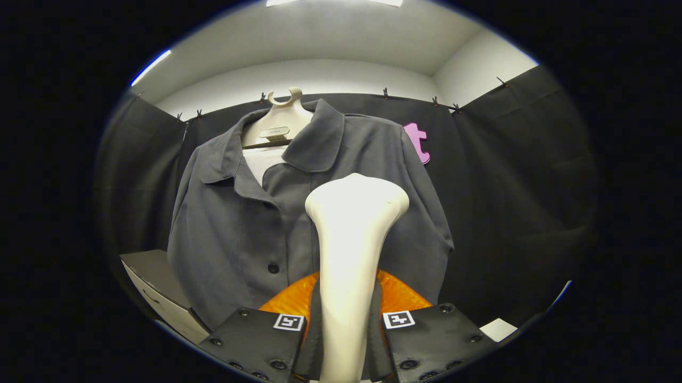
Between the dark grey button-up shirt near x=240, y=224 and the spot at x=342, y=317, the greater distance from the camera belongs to the dark grey button-up shirt near x=240, y=224.
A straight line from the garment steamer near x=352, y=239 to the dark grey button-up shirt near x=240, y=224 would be 15.2 centimeters long.
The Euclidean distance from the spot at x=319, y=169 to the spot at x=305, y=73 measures 189.0 centimeters.
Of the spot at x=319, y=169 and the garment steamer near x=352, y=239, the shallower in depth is the garment steamer near x=352, y=239.
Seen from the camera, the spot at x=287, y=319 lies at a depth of 6.1 centimeters.
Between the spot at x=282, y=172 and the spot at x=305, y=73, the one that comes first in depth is the spot at x=282, y=172.
